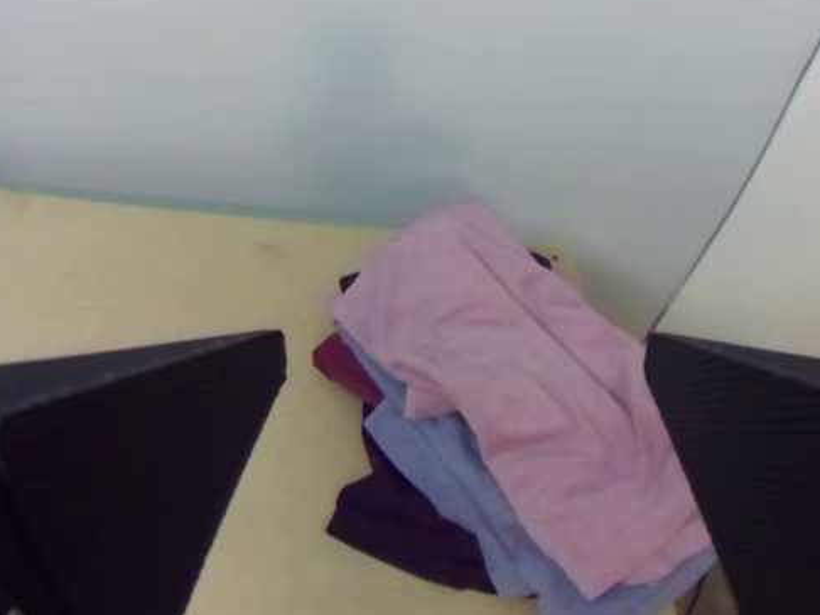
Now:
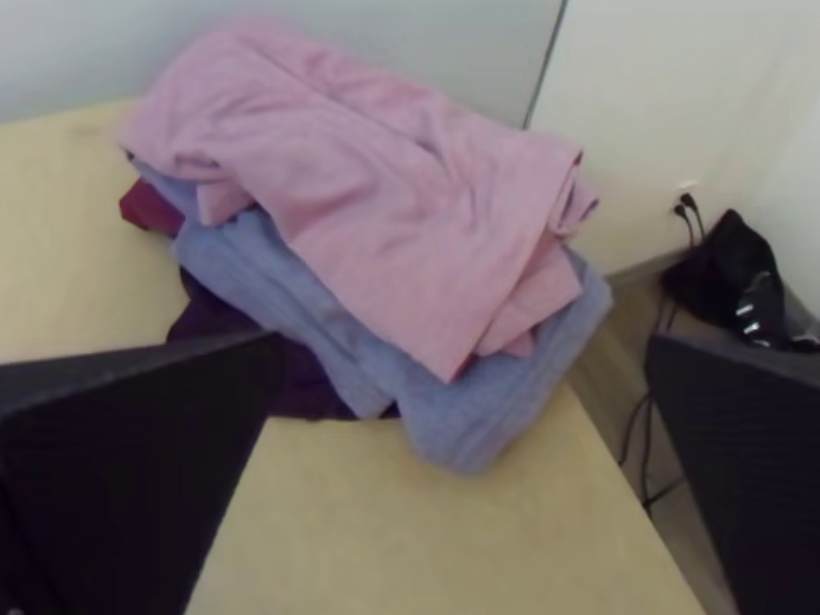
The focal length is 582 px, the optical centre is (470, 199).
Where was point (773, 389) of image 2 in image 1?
on the gripper
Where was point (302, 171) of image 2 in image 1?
[512, 407]
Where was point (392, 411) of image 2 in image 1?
[530, 598]
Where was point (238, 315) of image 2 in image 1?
[419, 497]
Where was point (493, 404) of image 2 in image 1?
out of view
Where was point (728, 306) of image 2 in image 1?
hidden
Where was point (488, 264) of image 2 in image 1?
[650, 523]
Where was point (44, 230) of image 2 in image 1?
hidden
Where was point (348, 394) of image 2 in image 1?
[497, 579]
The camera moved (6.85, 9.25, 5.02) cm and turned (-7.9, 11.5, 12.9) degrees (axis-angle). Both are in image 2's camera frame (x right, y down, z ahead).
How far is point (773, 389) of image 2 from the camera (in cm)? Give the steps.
Same point in image 1: it moves with the camera, so can't triangulate
Depth ≈ 6.5 cm
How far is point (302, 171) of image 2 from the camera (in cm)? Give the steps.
Same point in image 1: (512, 407)
Lens distortion: too large to triangulate
Depth ≈ 30.3 cm
